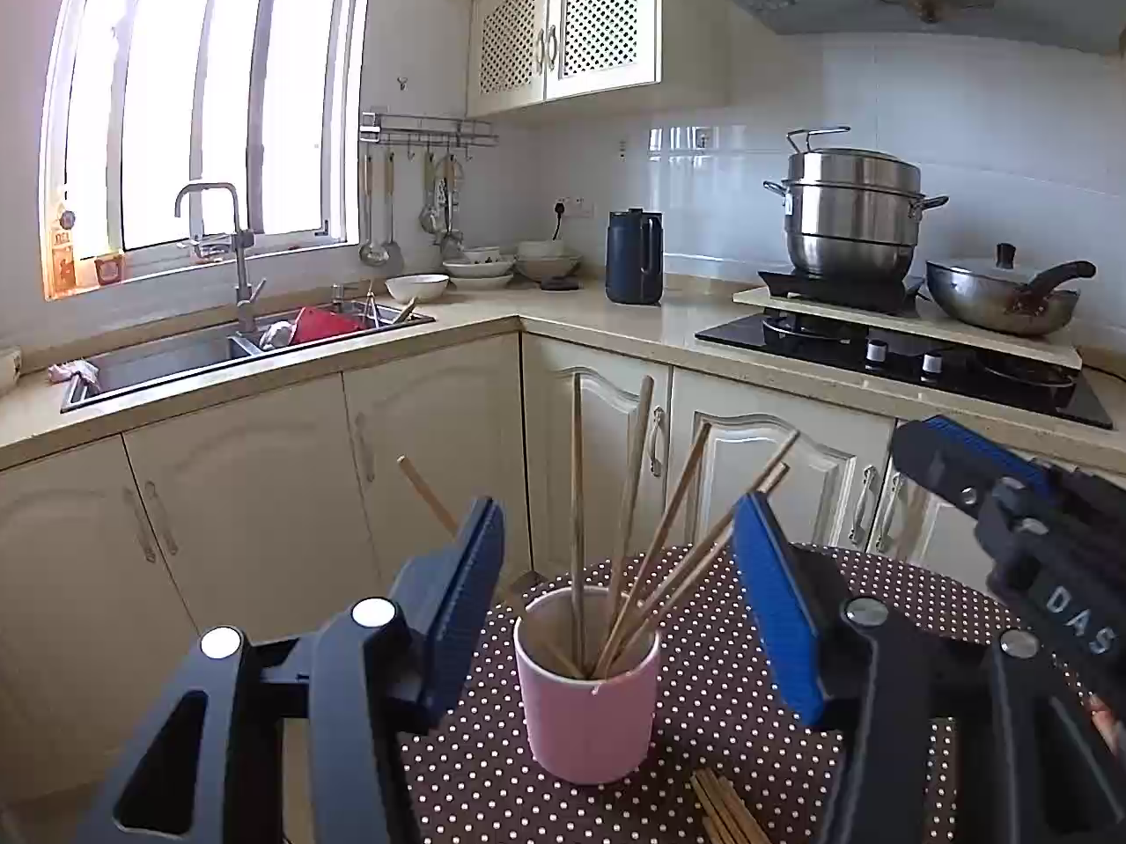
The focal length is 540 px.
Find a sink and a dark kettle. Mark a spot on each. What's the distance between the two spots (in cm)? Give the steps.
Sink: pixel (171, 359), depth ≈ 91.6 cm
Dark kettle: pixel (633, 257), depth ≈ 126.0 cm
Difference in the image plane ≈ 106.8 cm
Depth difference = 126.0 - 91.6 = 34.4 cm
Total distance = sqrt(difference in the image plane^2 + depth difference^2) = sqrt(106.8^2 + 34.4^2) = 112.2 cm
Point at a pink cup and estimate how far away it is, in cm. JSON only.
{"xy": [590, 705], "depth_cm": 23.5}
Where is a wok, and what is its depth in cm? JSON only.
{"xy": [1004, 297], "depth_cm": 68.6}
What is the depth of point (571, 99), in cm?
133.0
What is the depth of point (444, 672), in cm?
7.3
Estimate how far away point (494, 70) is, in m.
1.429
